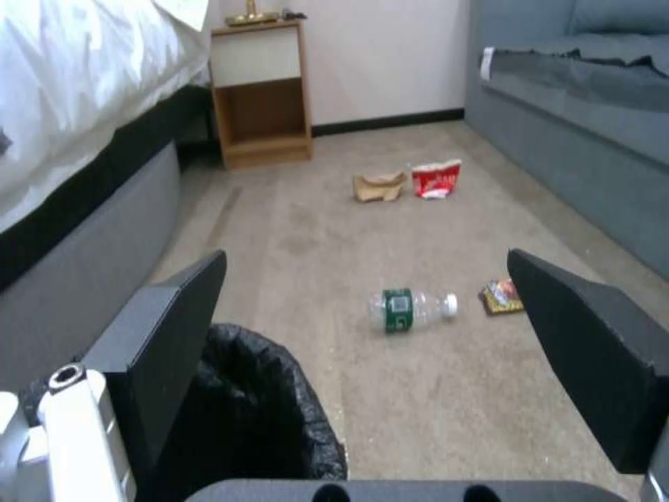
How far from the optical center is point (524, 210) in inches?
40.04

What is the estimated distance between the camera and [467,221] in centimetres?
100.7

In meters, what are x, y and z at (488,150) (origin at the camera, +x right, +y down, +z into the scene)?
(0.642, -0.331, 1.453)

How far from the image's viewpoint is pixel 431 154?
1476 mm

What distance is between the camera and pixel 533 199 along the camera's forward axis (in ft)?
3.524

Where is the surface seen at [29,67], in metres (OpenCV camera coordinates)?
(-0.488, -0.223, 0.543)

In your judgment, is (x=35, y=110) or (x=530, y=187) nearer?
(x=35, y=110)

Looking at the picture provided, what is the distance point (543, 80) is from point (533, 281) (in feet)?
3.797

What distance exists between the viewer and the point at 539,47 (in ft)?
3.738

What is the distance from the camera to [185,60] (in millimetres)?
1179

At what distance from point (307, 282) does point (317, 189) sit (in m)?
0.502

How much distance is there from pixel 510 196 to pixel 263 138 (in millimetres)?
1098

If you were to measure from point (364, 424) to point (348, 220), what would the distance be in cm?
60.5

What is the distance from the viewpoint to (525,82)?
113.9cm

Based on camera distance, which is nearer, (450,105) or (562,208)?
(562,208)

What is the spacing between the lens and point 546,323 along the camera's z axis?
0.365 feet

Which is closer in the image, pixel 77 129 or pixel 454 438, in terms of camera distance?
pixel 454 438
